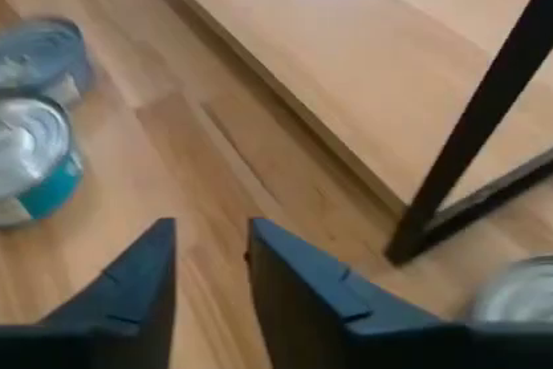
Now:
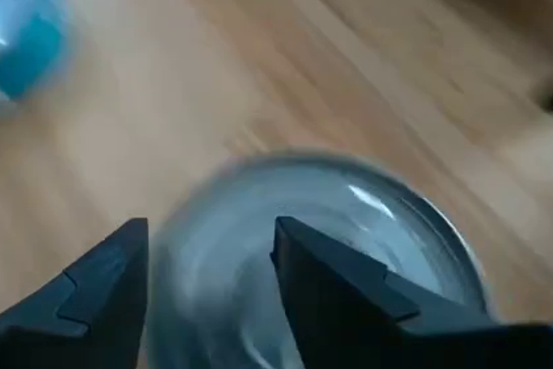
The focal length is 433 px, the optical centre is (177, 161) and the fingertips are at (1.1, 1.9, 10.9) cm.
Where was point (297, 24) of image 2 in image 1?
[230, 182]
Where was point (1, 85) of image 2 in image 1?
[28, 209]
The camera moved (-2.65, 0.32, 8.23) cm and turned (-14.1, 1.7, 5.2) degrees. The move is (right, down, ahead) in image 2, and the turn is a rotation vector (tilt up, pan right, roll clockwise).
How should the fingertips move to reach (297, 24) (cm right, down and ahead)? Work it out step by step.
Match in image 1: (230, 182)
Lens distortion: small
With the camera's turn undone = (230, 182) rotated by (14.1, -1.7, -5.2) degrees = (215, 70)
Disparity in x = 215 - 297 = -82 px
Pixels from centre = 215 - 177 = 38 px
Depth = (focal length * move right - pixels from centre * move ahead) / disparity = (433 * (-2.65) - 38 * 8.23) / (-82) = (-1147.45 - 312.74) / (-82) = -1460.19 / (-82) = 17.8 cm
Right of the camera = (x - centre x) * depth / focal length = (297 - 177) * 17.8 / 433 = 4.9 cm
Down from the camera = (y - centre y) * depth / focal length = (24 - 161) * 17.8 / 433 = -5.6 cm
Offset = (right, down, depth) - fingertips = (4.9, -5.6, 17.8) - (1.1, 1.9, 10.9) = (3.8, -7.5, 6.9) cm
Between the fingers? no
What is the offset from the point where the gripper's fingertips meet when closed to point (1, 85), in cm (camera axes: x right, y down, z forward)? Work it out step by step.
Match in image 1: (28, 209)
Lens distortion: small
With the camera's turn undone = (28, 209) rotated by (14.1, -1.7, -5.2) degrees = (14, 116)
Disparity in y = 116 - 85 = 31 px
Pixels from centre = 116 - 161 = -45 px
Depth = (focal length * move down - pixels from centre * move ahead) / disparity = (433 * 0.32 - (-45) * 8.23) / 31 = (138.56 - (-370.35)) / 31 = 508.91 / 31 = 16.4 cm
Right of the camera = (x - centre x) * depth / focal length = (1 - 177) * 16.4 / 433 = -6.7 cm
Down from the camera = (y - centre y) * depth / focal length = (85 - 161) * 16.4 / 433 = -2.9 cm
Offset = (right, down, depth) - fingertips = (-6.7, -2.9, 16.4) - (1.1, 1.9, 10.9) = (-7.8, -4.8, 5.5) cm
Between the fingers? no
